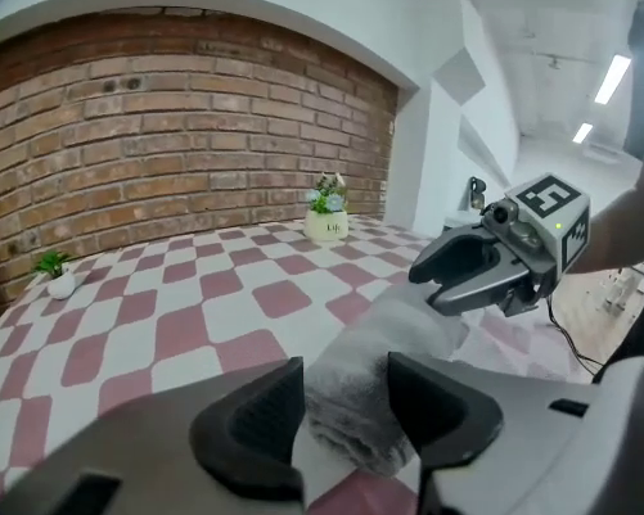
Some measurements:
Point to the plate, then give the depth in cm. I can't tell, because I don't see any plate.
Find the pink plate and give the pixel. I don't see a pink plate.
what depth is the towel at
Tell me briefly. Somewhere near 9.2 centimeters.
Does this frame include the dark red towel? no
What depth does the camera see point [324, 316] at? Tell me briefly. The camera is 25.0 centimeters from point [324, 316].
